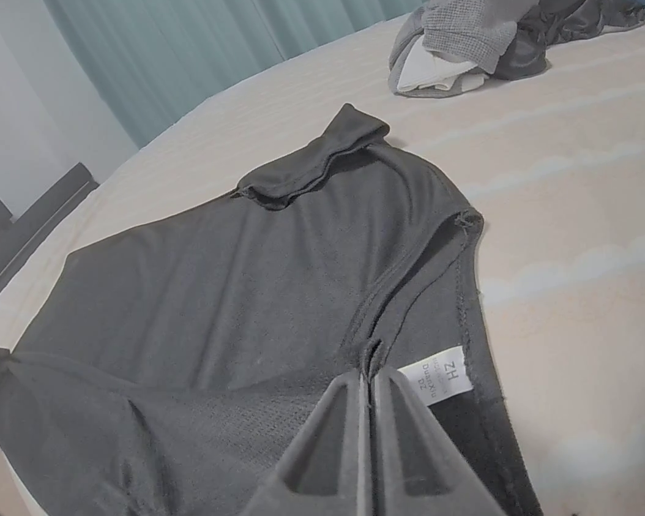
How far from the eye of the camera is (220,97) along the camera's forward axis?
1.214 meters

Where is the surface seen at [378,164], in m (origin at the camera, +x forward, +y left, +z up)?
(0.247, -0.045, 0.076)

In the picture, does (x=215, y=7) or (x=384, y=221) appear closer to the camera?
(x=384, y=221)

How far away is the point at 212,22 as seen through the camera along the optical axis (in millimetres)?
1436

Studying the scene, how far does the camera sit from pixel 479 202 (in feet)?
0.562

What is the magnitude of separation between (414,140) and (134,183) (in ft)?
2.364

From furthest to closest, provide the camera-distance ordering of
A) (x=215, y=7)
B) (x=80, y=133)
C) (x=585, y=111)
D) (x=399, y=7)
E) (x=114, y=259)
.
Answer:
1. (x=80, y=133)
2. (x=215, y=7)
3. (x=399, y=7)
4. (x=114, y=259)
5. (x=585, y=111)

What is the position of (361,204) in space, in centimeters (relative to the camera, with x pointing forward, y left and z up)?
(22.2, -2.8, 3.8)

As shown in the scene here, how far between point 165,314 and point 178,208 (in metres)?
0.215

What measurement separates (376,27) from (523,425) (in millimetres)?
1180

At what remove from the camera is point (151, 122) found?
2.117 meters

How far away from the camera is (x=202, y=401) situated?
15.0cm

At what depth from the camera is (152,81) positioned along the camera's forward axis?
1.827 metres

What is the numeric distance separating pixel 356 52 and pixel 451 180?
653mm

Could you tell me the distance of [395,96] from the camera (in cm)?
34.4

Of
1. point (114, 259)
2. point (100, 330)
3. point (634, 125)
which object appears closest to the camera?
point (634, 125)

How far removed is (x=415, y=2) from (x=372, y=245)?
1.521 m

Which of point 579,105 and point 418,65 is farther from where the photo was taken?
point 418,65

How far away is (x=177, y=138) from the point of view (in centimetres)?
92.7

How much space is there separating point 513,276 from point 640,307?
0.058m

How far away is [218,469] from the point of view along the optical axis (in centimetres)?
11.9

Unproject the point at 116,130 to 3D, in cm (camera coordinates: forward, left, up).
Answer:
(220.9, 169.5, 96.4)
